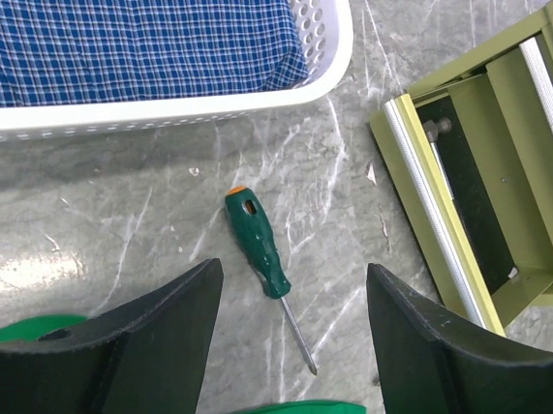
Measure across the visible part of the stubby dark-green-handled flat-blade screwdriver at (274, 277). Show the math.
Actual span ≈ 16.1 cm
Edges: (235, 189), (316, 372)
Span in the image = √((316 - 235)² + (372 - 189)²) = 200 px
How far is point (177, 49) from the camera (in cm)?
24.0
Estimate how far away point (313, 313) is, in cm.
31.9
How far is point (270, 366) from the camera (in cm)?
29.1
